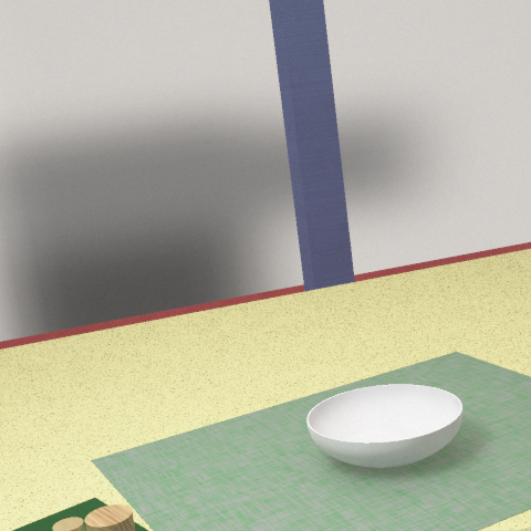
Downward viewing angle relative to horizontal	12°
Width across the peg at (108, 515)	39 mm
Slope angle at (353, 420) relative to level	40°
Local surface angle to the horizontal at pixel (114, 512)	0°
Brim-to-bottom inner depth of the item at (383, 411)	35 mm
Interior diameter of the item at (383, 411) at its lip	142 mm
